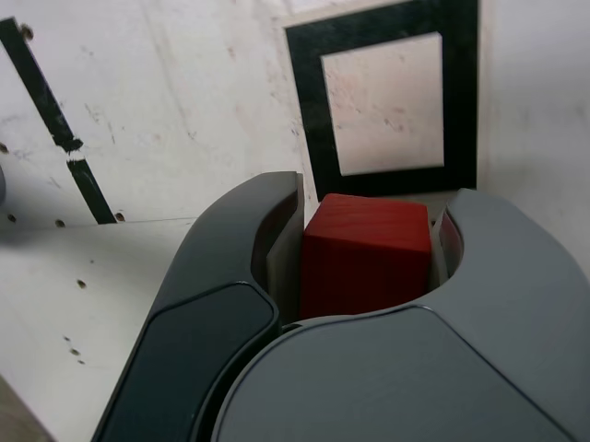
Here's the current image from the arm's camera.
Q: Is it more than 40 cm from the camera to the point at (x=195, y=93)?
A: Nope.
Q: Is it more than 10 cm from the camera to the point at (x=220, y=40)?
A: Yep.
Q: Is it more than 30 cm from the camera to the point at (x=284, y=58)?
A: Nope.
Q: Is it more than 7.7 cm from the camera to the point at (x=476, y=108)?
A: Yep.
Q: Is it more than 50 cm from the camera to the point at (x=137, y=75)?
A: Nope.
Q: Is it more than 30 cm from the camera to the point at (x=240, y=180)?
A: Nope.
